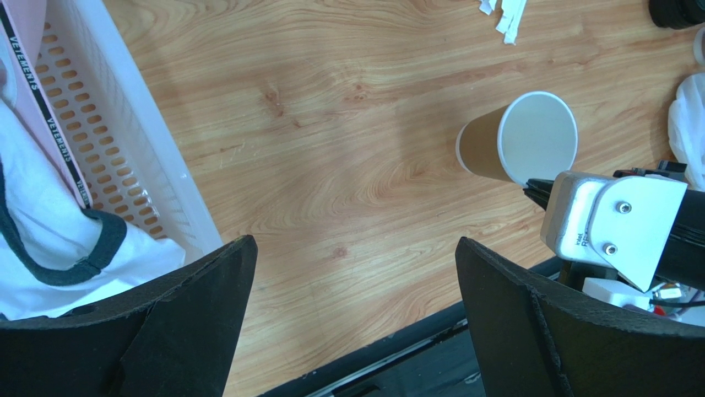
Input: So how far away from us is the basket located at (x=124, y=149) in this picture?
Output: 0.302 metres
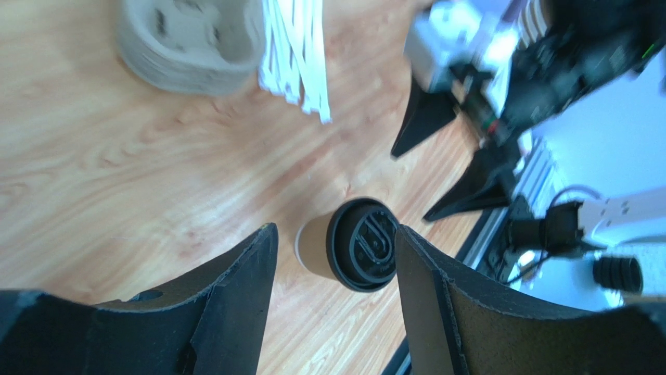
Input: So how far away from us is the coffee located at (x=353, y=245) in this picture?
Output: 0.301 metres
